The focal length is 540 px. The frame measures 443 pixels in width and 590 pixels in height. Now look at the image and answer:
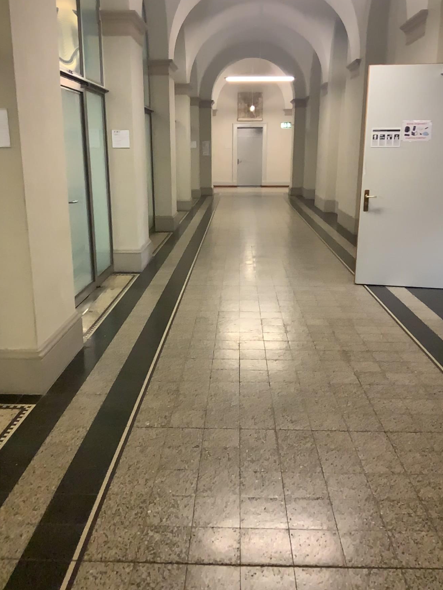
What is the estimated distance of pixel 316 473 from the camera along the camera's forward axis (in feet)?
8.52

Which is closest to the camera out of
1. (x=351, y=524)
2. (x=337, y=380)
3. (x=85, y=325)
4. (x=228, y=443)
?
(x=351, y=524)

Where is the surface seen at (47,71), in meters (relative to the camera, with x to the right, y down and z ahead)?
(-1.06, -1.37, 3.23)

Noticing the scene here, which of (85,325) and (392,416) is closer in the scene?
(392,416)

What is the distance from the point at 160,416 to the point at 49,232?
1386 mm

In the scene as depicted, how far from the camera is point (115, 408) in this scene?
3245 mm

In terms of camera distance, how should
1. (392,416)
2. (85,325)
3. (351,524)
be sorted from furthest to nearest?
(85,325), (392,416), (351,524)

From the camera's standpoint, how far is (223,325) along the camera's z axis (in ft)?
15.5

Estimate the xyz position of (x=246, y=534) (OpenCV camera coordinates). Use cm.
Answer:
(10, 97, 221)

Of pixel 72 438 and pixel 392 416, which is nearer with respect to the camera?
pixel 72 438

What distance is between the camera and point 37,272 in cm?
336

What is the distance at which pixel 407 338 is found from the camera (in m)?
4.39

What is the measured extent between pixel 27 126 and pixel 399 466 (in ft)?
9.20

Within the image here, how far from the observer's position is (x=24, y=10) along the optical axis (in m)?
3.03

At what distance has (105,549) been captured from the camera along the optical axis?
2119 millimetres

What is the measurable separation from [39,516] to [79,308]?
8.04ft

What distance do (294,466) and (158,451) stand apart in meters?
0.70

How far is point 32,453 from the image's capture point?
2763 mm

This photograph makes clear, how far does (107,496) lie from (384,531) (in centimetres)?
119

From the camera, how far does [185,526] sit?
2.24 metres

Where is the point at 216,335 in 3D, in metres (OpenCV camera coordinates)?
(-0.05, 0.34, 4.49)

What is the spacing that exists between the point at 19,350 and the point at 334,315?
2.81 metres
